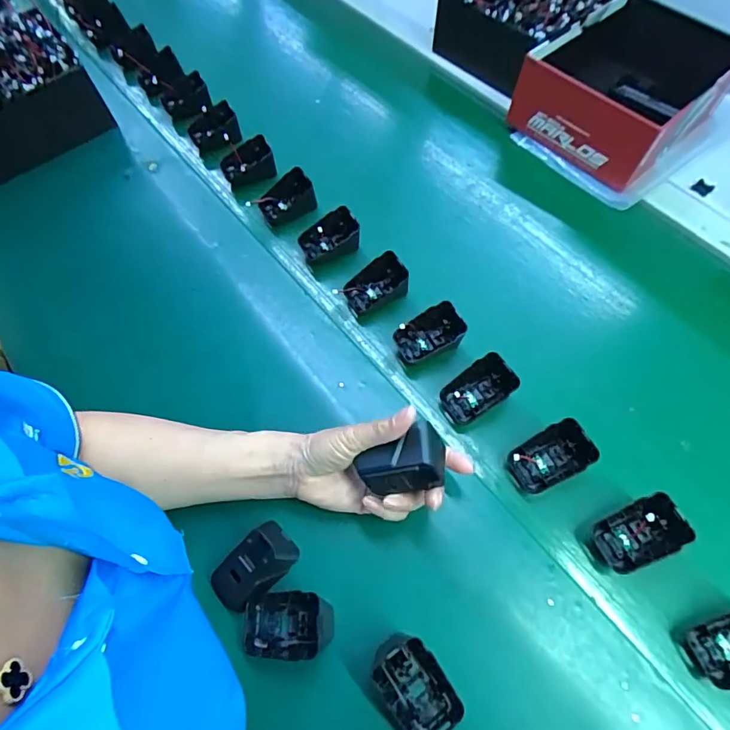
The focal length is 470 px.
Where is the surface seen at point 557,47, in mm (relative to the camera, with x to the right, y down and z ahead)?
(245, -404, 600)

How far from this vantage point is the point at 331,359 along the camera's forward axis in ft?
1.62

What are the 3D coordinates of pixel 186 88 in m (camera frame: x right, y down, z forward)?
(-0.264, -0.409, 0.697)

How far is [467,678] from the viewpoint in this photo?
0.37 m

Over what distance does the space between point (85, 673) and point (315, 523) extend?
263 millimetres

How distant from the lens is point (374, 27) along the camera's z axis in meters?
0.83

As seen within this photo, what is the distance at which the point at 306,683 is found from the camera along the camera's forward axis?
0.36m

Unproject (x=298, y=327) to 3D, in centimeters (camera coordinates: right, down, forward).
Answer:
(-7.4, -4.2, 52.3)

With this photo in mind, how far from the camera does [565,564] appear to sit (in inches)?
15.43

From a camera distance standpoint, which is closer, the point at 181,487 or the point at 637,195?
the point at 181,487

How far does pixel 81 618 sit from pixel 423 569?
0.928 feet

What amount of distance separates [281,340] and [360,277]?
0.372ft

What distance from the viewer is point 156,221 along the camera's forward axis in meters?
0.63

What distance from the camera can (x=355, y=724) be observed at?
34.8cm

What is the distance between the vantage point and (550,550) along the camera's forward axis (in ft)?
1.30

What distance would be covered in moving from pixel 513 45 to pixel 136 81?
0.57 m

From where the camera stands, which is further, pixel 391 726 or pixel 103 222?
pixel 103 222

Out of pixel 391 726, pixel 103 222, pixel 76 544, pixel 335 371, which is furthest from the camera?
pixel 103 222

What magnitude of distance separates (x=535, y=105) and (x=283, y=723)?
70.3 cm

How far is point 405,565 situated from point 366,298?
27.4 cm

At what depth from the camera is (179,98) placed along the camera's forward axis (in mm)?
682

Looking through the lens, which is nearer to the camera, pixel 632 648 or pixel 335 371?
pixel 632 648

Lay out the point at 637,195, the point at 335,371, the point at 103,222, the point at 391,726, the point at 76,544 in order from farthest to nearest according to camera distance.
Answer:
the point at 103,222 → the point at 637,195 → the point at 335,371 → the point at 391,726 → the point at 76,544
